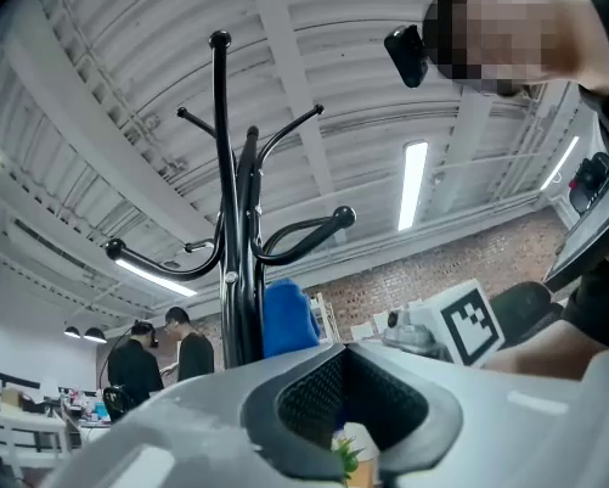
The distance between the camera and pixel (x=232, y=100) comes out to 1.29 m.
Compared with pixel (x=401, y=95), pixel (x=370, y=265) is farther from the lens by 1.54 m.
From where the picture was taken, pixel (x=449, y=267) is about 2.39 m away.
The actual distance between pixel (x=436, y=200) and pixel (x=401, y=95) is close to 1.72 m.
The range from the camera to pixel (x=436, y=200) is 2.32 m.
Of pixel (x=415, y=263) and pixel (x=424, y=123), the shallower in depth is pixel (x=424, y=123).
